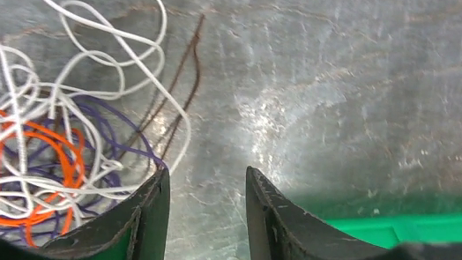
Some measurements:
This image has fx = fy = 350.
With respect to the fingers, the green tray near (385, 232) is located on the right.
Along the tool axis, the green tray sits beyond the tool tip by four centimetres.
